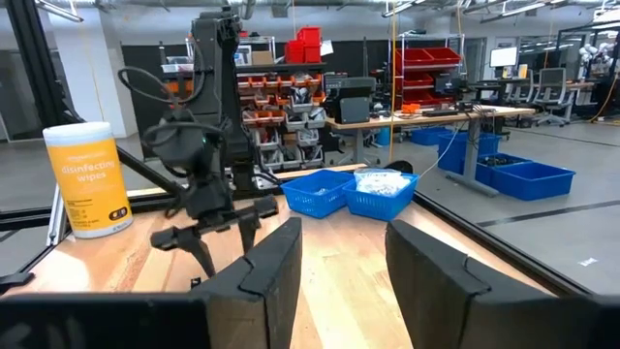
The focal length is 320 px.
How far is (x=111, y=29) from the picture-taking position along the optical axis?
467.2 cm

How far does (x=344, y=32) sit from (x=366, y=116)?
324.0 cm

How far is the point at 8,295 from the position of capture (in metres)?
0.443

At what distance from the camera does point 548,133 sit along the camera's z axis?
497.2 centimetres

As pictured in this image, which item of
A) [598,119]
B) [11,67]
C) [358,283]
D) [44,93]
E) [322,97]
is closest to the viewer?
[358,283]

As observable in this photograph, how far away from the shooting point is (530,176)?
9.375 feet

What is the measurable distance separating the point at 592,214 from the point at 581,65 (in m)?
4.076

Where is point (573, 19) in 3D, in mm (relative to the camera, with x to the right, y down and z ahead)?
(4396, -2628, 5213)

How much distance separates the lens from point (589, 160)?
11.622ft

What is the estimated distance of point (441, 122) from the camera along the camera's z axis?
8.212 feet

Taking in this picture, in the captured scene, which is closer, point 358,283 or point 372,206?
point 358,283

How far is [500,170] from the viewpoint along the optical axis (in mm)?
2828

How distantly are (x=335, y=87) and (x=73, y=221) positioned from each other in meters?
2.160

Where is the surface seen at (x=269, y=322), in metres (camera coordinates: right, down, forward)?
(-0.008, 0.029, 0.062)

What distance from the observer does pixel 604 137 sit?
14.664 feet

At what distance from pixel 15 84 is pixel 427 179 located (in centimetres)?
611.1

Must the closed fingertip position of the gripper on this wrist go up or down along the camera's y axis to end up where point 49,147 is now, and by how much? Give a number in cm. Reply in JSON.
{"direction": "up", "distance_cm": 7.0}

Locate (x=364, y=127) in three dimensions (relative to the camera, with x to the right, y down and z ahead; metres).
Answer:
(0.400, -0.371, 2.371)

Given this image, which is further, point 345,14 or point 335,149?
point 345,14

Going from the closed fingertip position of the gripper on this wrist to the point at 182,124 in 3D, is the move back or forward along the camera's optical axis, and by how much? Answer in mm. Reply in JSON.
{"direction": "forward", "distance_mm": 286}

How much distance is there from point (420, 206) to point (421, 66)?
13.509 ft

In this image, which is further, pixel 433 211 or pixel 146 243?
pixel 433 211

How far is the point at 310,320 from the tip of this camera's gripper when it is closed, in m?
0.300

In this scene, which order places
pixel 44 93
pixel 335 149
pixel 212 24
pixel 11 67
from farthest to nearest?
1. pixel 11 67
2. pixel 335 149
3. pixel 44 93
4. pixel 212 24

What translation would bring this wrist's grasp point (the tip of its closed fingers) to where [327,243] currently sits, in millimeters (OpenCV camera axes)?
(17, 96, 426)

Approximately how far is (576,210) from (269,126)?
8.136 feet

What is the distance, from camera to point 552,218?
7.615ft
